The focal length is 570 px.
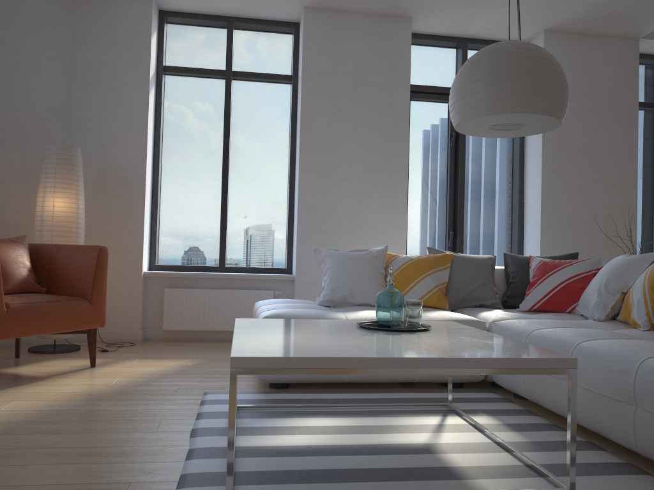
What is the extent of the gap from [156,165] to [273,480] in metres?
3.89

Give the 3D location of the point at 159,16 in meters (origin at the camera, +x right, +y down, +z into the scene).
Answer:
(-1.53, -2.10, 5.20)

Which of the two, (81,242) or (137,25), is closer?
(81,242)

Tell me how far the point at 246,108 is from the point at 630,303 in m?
3.76

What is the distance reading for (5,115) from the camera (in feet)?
14.2

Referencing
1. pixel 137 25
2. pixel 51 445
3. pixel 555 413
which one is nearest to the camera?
pixel 51 445

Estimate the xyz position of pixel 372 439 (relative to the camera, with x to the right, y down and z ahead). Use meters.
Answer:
(0.18, 0.79, 2.29)

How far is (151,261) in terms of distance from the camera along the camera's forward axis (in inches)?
202

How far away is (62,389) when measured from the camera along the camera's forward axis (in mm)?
3052

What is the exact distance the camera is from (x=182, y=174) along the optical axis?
532cm

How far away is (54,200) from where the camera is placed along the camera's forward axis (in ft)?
13.7

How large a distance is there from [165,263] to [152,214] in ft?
1.54

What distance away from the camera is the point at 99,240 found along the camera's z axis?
4751mm

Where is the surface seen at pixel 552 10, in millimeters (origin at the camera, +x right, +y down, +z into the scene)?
(1988, -2067, 4988)

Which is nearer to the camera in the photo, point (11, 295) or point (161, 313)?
point (11, 295)

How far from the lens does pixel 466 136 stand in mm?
5742

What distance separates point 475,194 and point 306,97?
6.54ft

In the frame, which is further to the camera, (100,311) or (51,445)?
(100,311)

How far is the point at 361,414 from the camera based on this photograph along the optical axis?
105 inches

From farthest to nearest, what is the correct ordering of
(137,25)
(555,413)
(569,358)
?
(137,25), (555,413), (569,358)

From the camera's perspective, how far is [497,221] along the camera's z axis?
577 centimetres

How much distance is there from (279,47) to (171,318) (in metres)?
2.76

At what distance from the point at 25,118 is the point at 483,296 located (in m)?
3.76
